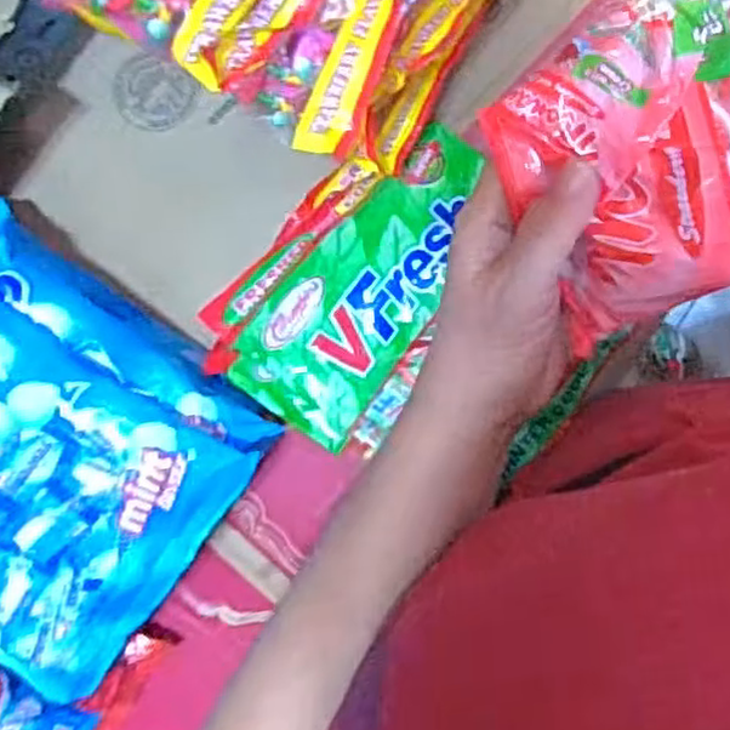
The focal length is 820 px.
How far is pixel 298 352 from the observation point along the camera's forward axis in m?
0.46

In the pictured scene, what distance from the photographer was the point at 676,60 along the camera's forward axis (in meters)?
0.26

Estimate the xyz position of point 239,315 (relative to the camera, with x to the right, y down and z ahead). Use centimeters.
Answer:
(-6.3, -3.1, 47.3)

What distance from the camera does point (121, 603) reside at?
45.6 cm

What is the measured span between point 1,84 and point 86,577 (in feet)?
0.78

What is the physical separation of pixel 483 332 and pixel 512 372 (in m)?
0.02

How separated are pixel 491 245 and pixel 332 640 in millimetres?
156

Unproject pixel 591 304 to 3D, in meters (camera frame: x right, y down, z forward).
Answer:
(0.091, -0.024, 0.322)

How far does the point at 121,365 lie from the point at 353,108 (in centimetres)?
17.3

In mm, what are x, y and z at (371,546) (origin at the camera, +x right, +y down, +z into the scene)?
(7, 65, 343)

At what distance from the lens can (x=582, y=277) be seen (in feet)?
1.05

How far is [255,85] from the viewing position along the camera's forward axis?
34.9 centimetres

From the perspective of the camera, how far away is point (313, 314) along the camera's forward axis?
1.509ft

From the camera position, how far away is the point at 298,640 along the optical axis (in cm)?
34.6

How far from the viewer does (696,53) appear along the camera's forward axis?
258 millimetres

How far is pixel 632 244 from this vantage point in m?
0.30
